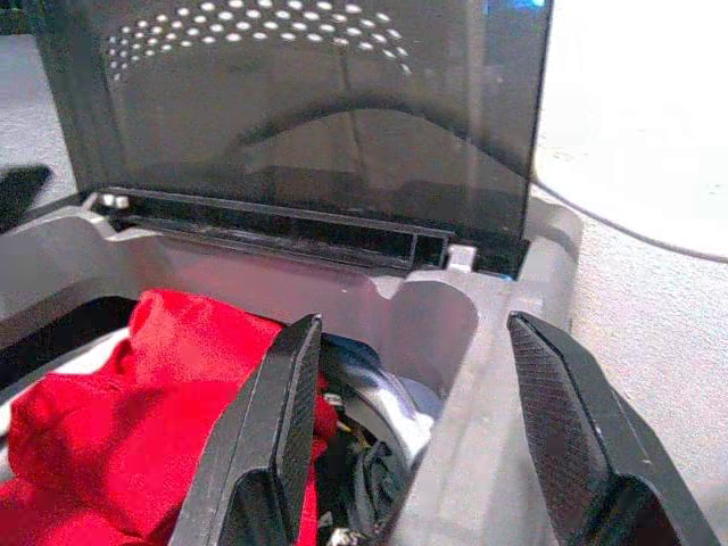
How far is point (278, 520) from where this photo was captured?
2.84 inches

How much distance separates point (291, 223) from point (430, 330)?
138 millimetres

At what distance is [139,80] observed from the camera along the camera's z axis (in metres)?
0.38

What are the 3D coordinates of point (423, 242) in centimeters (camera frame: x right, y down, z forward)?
(3.7, -1.6, 29.4)

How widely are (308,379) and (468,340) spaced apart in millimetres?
164

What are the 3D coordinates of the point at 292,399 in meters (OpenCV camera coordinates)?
(-0.013, 0.023, 0.081)

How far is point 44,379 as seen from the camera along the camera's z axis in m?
0.30

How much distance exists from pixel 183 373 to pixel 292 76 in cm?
22.2

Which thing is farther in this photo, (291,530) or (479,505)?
(479,505)

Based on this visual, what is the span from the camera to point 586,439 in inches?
2.86

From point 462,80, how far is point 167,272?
314 millimetres

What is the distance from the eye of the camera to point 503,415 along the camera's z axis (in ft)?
0.59

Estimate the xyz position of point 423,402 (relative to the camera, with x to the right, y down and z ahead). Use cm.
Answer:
(4.5, 10.4, 35.4)

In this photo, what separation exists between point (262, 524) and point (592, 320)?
1.513ft

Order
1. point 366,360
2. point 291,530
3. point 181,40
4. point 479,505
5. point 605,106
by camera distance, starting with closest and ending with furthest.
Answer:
point 291,530, point 479,505, point 605,106, point 181,40, point 366,360

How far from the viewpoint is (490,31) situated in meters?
0.24

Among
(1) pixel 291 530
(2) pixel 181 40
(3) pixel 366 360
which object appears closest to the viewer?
(1) pixel 291 530

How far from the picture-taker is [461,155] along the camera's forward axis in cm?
27.1

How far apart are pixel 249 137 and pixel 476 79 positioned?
0.18 meters

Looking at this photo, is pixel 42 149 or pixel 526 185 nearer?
pixel 526 185

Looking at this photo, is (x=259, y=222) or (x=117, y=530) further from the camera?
(x=259, y=222)

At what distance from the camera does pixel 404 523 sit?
15.1cm

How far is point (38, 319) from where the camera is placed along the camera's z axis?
1.352 feet
